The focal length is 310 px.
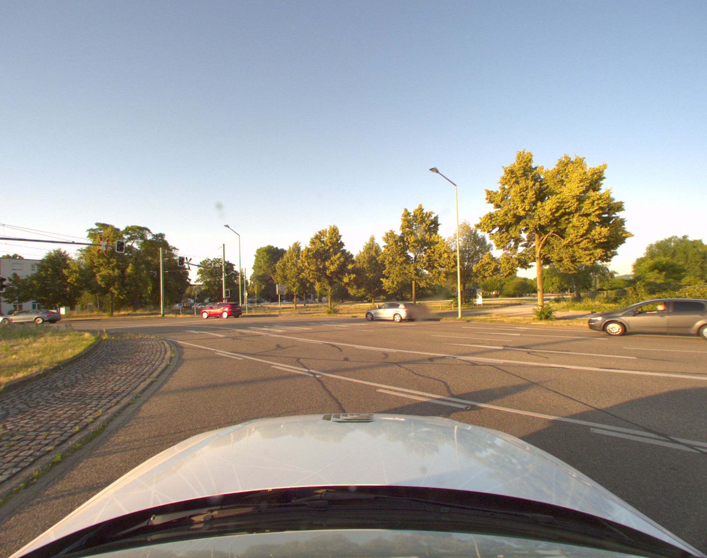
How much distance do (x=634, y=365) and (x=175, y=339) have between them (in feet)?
48.2

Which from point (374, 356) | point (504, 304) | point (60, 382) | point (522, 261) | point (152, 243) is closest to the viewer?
point (60, 382)

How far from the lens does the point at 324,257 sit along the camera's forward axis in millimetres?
33399

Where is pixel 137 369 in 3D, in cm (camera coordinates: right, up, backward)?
(-465, -192, -650)

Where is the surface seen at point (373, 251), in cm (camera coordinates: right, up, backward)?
(249, 339, -4011)

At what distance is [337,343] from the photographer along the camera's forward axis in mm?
10876

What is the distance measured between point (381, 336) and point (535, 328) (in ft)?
28.2

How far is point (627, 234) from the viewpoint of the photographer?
1795 cm

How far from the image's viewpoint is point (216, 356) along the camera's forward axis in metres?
8.46

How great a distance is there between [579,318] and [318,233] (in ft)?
79.6

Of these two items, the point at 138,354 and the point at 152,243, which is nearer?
the point at 138,354

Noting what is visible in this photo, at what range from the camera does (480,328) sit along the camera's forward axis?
53.0 ft

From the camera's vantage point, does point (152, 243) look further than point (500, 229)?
Yes

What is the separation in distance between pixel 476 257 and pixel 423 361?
82.7ft

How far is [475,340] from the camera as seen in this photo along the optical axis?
1137 cm

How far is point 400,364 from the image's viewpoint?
7.23m

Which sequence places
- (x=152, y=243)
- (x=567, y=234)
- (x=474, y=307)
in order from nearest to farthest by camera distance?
(x=567, y=234) → (x=474, y=307) → (x=152, y=243)

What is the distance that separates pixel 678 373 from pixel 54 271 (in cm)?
6301

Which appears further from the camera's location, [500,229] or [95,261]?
[95,261]

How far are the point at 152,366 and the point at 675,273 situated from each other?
277ft

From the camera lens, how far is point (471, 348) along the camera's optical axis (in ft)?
31.1

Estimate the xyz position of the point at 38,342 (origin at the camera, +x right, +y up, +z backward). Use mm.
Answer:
(-11011, -2181, -10504)

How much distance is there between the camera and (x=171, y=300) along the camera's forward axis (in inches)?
2267
